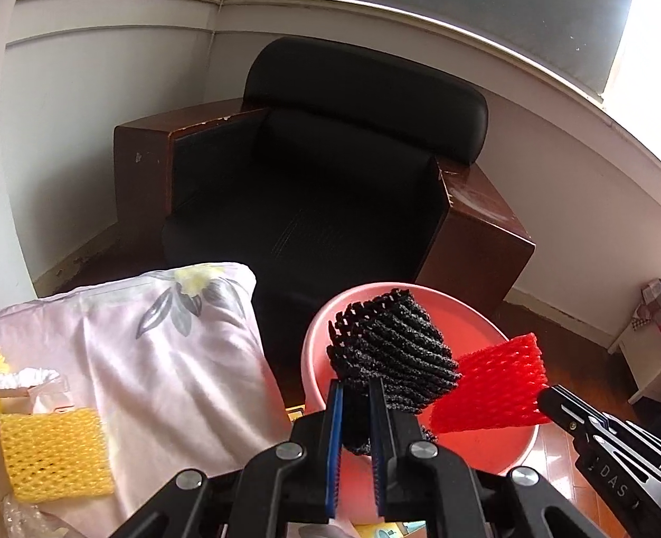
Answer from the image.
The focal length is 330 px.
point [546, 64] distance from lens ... 82.5 cm
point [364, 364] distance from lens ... 13.4 cm
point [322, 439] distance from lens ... 8.2 cm
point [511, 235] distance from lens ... 50.1 cm
